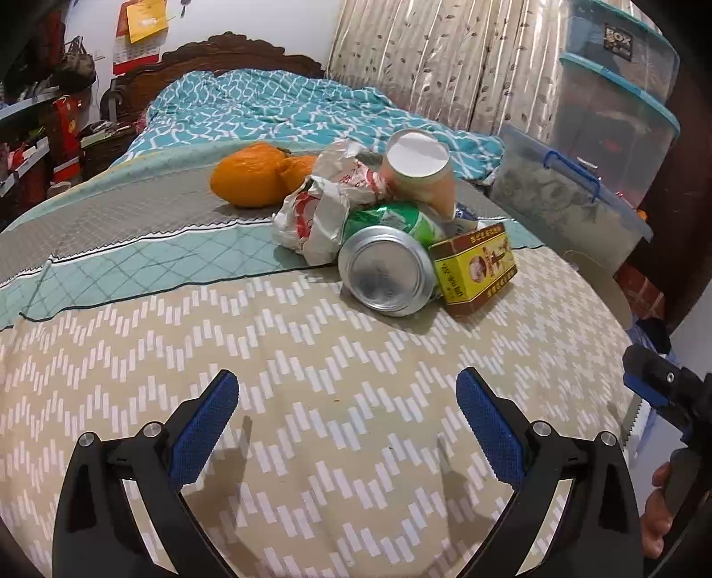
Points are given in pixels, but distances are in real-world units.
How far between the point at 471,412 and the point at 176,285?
0.207 m

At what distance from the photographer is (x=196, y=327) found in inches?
6.23

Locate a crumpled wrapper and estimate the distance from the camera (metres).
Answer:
[325,209], 0.189 metres

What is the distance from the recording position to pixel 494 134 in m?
1.060

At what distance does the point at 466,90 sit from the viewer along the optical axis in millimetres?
1042

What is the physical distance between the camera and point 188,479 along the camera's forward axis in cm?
5.8

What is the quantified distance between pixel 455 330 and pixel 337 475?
140mm

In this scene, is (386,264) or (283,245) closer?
(386,264)

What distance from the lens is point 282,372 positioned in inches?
5.95

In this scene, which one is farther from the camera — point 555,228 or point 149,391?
point 555,228

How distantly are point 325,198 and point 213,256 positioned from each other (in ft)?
0.352

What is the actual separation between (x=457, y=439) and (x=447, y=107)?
1.653 meters

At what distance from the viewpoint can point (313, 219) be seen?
7.49 inches

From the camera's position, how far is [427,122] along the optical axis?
93.4 centimetres

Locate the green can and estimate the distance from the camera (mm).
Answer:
[387,262], 173 mm

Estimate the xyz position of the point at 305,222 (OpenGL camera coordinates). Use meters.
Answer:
(-0.032, 0.058, -0.199)

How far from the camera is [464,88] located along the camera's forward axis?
3.413 ft

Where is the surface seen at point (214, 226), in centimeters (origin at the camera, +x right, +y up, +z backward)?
(-13.4, 7.2, -24.3)

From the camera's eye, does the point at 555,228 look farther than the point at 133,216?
Yes
